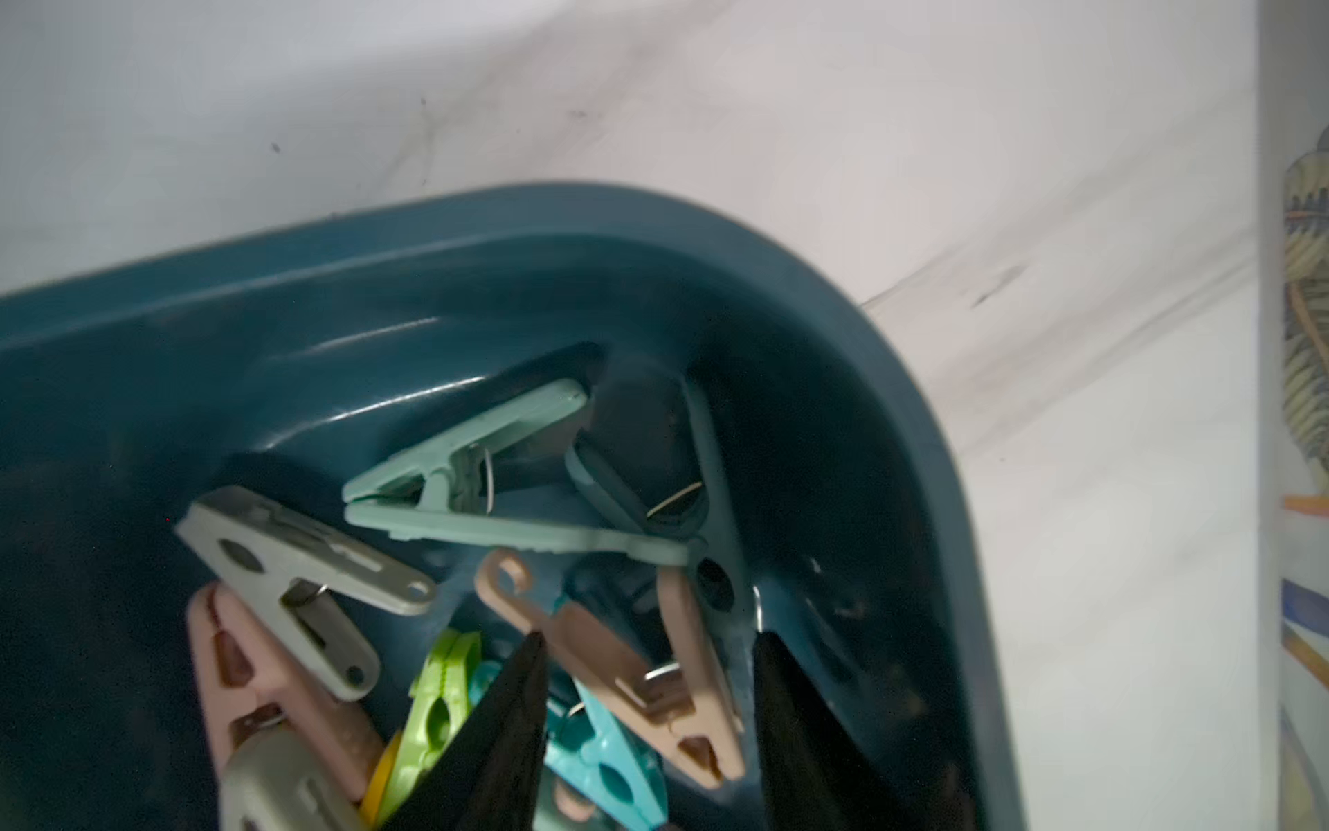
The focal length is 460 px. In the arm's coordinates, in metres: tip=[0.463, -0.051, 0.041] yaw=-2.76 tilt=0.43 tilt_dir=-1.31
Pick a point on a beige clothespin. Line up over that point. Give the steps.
Beige clothespin: pixel (610, 657)
Spot straight below the gripper: (648, 618)
Gap right in the picture ≈ -0.009 m
Gap up in the picture ≈ -0.003 m
Picture right, in the arm's axes = (cos(yaw), sin(yaw)) = (cos(-2.76), sin(-2.76)) = (-0.928, -0.372)
Picture up, in the arm's axes = (-sin(yaw), cos(yaw)) = (0.372, -0.928)
Move = gap right · picture right + gap up · picture up = -0.009 · (-0.928, -0.372) + (-0.003) · (0.372, -0.928) = (0.007, 0.006) m
Target = tip + move = (0.463, -0.051) + (0.007, 0.006) = (0.470, -0.045) m
Length of the move = √(0.007² + 0.006²) = 0.009 m
Lined up already (within 0.02 m)? 0.009 < 0.02, so yes
